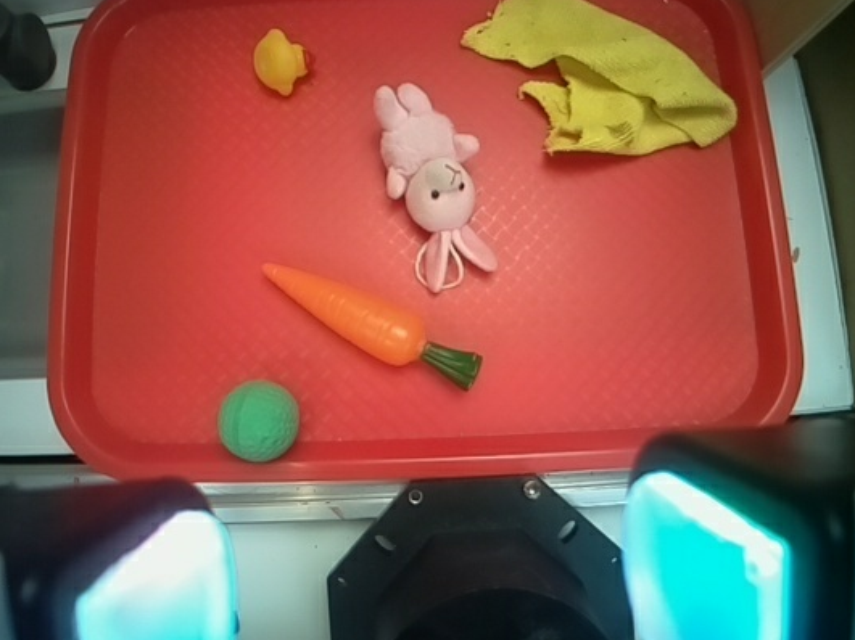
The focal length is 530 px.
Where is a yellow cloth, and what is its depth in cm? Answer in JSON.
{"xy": [620, 76], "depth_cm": 29.0}
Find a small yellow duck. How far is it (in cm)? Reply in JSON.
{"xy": [279, 61], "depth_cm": 28.7}
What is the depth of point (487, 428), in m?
0.29
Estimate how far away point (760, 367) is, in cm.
28.9
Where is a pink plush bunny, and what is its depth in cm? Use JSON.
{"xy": [429, 177], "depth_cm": 26.5}
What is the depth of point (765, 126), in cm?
29.1
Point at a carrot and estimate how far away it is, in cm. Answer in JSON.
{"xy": [363, 317], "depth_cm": 26.7}
